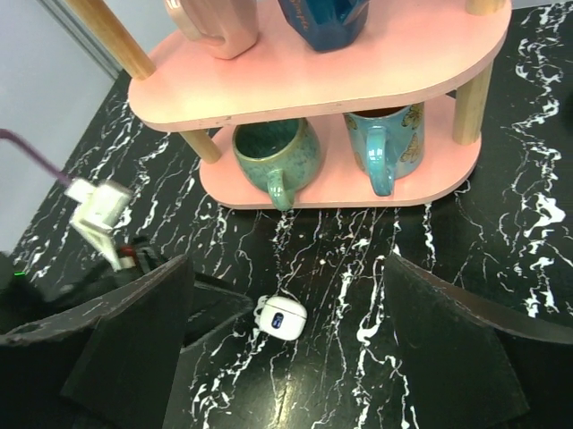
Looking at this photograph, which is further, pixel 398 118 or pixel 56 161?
pixel 56 161

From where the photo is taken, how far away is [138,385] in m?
0.096

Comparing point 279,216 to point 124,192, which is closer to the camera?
point 124,192

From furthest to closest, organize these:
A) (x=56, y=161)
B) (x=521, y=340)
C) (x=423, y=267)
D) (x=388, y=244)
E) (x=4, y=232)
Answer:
(x=56, y=161) > (x=4, y=232) > (x=388, y=244) > (x=423, y=267) > (x=521, y=340)

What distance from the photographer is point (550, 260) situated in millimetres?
361

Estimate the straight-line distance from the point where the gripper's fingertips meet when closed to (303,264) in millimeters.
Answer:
303

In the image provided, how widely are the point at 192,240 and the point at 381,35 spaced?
1.212 feet

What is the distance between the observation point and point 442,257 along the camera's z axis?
0.398 meters

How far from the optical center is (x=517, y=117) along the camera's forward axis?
17.68 inches

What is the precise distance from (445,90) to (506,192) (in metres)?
0.199

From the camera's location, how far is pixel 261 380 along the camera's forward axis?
399mm

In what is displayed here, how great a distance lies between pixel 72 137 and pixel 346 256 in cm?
69.6

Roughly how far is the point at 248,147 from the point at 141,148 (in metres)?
0.332

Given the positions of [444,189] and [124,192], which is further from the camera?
[444,189]

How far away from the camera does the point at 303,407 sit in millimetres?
371

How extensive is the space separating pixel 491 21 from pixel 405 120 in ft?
0.334

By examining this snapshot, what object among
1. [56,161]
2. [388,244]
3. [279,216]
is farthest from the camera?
[56,161]

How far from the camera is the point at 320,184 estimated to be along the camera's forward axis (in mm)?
462

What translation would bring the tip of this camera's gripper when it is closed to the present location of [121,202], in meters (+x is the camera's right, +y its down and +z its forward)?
(-0.139, -0.033, 0.142)

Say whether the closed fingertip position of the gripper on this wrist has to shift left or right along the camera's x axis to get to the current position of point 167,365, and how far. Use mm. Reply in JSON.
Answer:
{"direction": "left", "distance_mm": 40}

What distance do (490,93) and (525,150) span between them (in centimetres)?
10.6

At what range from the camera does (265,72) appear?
34.3cm

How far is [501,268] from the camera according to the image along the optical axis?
372mm

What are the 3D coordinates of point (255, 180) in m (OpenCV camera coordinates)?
(-0.042, -0.047, 0.432)

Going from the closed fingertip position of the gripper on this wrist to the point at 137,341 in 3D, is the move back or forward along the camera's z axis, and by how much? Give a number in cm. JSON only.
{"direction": "back", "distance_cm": 5.3}

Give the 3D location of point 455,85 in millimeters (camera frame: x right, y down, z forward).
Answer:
(131, -106, 276)

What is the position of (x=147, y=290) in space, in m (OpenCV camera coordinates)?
(-0.043, 0.022, 0.105)
